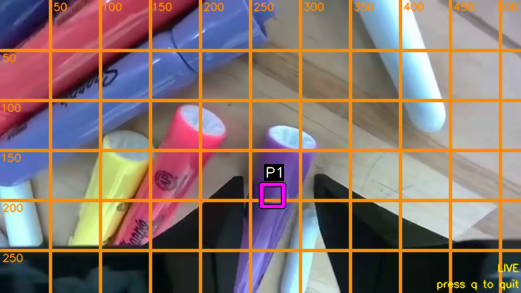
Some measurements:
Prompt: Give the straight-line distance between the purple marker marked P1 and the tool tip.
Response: 1.9 cm

